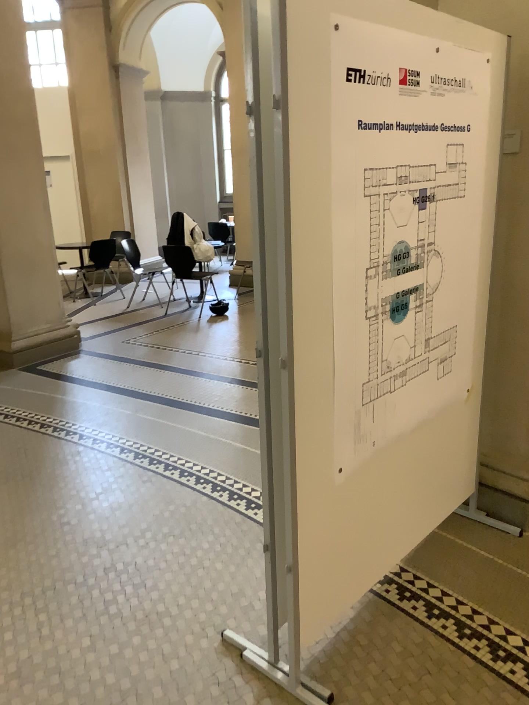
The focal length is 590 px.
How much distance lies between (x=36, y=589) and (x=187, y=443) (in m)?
1.33

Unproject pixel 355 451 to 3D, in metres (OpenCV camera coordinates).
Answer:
(0.27, 0.31, 1.79)

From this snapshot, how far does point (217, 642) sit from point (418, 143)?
1.73m

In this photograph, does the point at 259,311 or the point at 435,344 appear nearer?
the point at 259,311

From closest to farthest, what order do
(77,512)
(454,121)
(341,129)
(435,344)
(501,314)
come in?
(341,129) < (454,121) < (435,344) < (501,314) < (77,512)

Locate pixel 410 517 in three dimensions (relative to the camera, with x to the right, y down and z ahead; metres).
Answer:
(0.54, 0.62, 2.18)

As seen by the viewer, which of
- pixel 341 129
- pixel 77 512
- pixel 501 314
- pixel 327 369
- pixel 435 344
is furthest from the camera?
pixel 77 512

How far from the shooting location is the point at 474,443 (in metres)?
2.54

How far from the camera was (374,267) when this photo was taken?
1.69 m

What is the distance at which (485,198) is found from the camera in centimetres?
219

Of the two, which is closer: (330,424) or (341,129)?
(341,129)

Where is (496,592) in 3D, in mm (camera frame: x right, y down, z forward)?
(843, 885, 2152)

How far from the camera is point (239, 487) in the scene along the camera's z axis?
2.96 m

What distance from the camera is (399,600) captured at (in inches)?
83.7

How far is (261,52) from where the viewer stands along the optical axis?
4.33 feet

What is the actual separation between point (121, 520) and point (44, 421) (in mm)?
1492

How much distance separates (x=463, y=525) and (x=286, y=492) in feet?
4.38

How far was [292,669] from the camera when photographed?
5.73 feet

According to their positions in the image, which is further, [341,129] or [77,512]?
[77,512]

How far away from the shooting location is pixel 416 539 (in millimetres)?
2258

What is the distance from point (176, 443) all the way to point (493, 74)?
2464mm

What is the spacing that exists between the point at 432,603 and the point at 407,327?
101cm

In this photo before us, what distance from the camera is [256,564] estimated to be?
2352mm
